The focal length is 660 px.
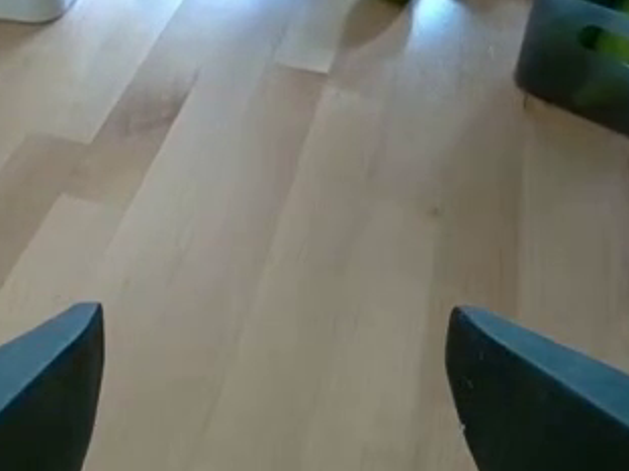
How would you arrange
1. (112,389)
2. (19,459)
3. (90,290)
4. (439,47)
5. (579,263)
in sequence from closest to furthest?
(19,459)
(112,389)
(90,290)
(579,263)
(439,47)

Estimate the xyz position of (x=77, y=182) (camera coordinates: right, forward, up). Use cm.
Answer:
(-15.8, 41.8, 3.5)

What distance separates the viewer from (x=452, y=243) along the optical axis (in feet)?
1.373

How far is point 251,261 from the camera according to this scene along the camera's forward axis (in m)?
0.392

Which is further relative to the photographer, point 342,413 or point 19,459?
point 342,413

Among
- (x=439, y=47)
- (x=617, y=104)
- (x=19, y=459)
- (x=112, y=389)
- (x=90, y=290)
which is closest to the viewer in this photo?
(x=19, y=459)

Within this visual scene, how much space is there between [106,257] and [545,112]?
0.334 m

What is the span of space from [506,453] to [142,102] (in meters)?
0.432

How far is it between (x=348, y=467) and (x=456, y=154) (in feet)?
0.781

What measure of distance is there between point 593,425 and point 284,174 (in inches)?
14.70

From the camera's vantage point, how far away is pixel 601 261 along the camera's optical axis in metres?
0.422

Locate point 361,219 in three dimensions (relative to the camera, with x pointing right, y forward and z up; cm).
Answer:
(2.7, 42.3, 1.0)

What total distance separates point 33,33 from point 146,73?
0.117 metres

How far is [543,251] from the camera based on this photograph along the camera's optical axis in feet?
1.388

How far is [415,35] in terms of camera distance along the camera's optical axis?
558 millimetres

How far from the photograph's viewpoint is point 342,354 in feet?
1.179

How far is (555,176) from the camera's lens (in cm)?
46.7

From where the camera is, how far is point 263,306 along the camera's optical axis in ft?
1.222

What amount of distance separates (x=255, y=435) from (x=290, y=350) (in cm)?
5.2

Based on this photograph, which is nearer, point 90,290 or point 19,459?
point 19,459

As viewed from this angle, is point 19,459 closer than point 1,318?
Yes

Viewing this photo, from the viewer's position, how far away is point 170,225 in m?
0.404

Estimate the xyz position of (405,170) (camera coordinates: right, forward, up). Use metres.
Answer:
(0.058, 0.455, 0.044)
